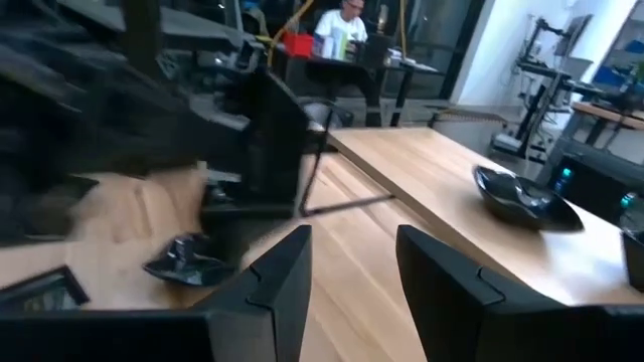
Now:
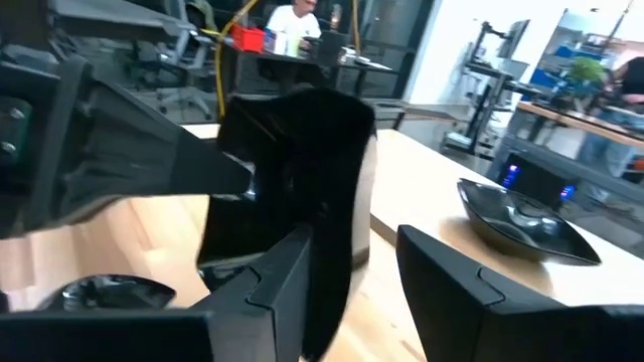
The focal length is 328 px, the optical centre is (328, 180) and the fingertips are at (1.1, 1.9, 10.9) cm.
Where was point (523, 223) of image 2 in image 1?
[527, 202]
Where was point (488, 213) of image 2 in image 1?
[499, 193]
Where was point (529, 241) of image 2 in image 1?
[529, 214]
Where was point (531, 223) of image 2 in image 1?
[533, 202]
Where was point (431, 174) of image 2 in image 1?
[459, 169]
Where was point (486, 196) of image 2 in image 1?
[499, 180]
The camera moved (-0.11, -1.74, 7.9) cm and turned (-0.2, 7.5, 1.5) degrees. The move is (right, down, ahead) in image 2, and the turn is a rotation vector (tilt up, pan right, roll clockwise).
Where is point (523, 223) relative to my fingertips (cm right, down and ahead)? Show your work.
Match in image 1: (527, 202)
Lens distortion: small
With the camera's turn undone = (527, 202) rotated by (0.2, -7.5, -1.5) degrees = (473, 195)
Parallax in x = 473 - 523 = -50 px
Pixels from centre = 473 - 328 = 145 px
Depth = (focal length · move right - pixels from centre · move ahead) / parallax = (328 · (-0.11) - 145 · 7.9) / (-50) = (-36.08 - 1145.5) / (-50) = -1181.58 / (-50) = 23.6 cm
Right of the camera ≈ 14.2 cm
Down from the camera ≈ 3.1 cm
From the fingertips = (right, down, depth) - fingertips = (14.2, 3.1, 23.6) - (1.1, 1.9, 10.9) = (13.1, 1.2, 12.7) cm
Is that point where the fingertips would close? no
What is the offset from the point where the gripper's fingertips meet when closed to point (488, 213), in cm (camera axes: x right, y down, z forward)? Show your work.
Match in image 1: (499, 193)
Lens distortion: small
With the camera's turn undone = (499, 193) rotated by (0.2, -7.5, -1.5) degrees = (448, 187)
Parallax in x = 448 - 488 = -40 px
Pixels from centre = 448 - 328 = 120 px
Depth = (focal length · move right - pixels from centre · move ahead) / parallax = (328 · (-0.11) - 120 · 7.9) / (-40) = (-36.08 - 948) / (-40) = -984.08 / (-40) = 24.6 cm
Right of the camera = (x - centre x) · depth / focal length = (488 - 328) · 24.6 / 328 = 12.0 cm
Down from the camera = (y - centre y) · depth / focal length = (213 - 180) · 24.6 / 328 = 2.5 cm
From the fingertips = (right, down, depth) - fingertips = (12.0, 2.5, 24.6) - (1.1, 1.9, 10.9) = (10.9, 0.6, 13.7) cm
Is that point where the fingertips would close? no
